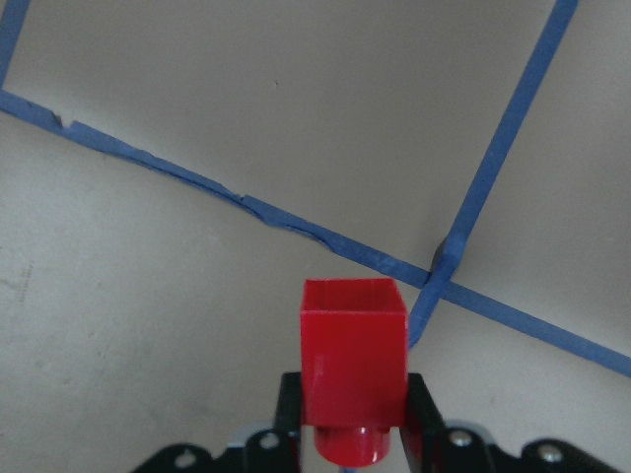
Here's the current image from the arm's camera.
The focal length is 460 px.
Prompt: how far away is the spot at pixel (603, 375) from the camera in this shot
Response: Around 0.239 m.

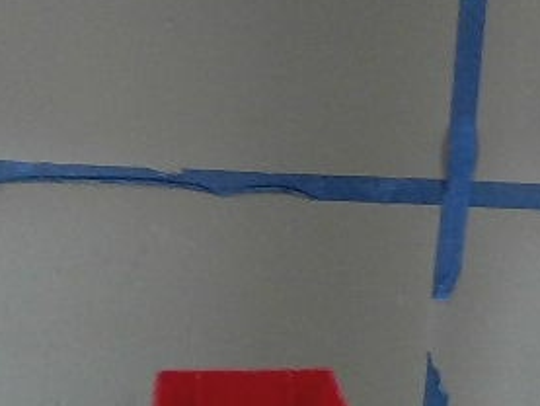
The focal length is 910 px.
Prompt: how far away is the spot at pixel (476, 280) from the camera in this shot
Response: Around 0.363 m.

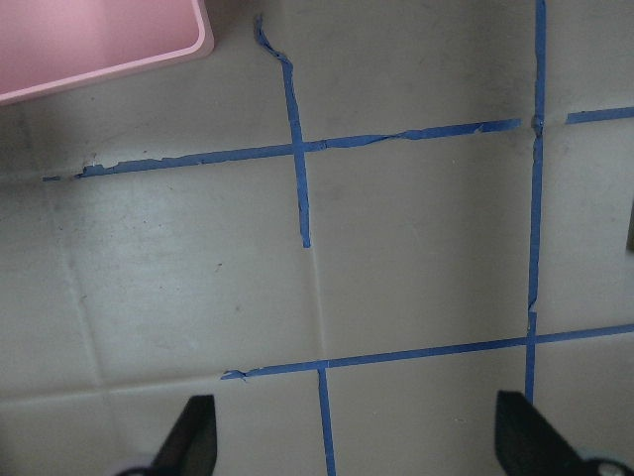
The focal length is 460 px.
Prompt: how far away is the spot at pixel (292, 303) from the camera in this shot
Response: Around 0.497 m.

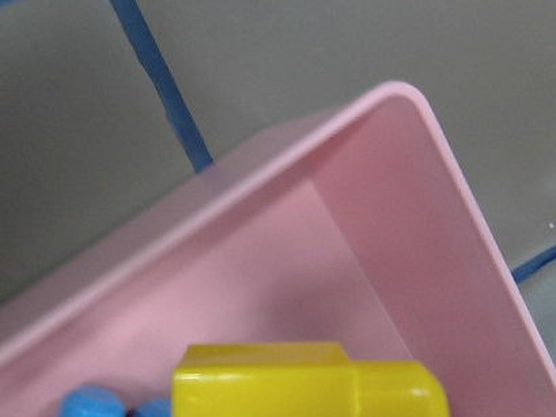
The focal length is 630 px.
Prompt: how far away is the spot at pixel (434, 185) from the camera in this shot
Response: Around 0.232 m.

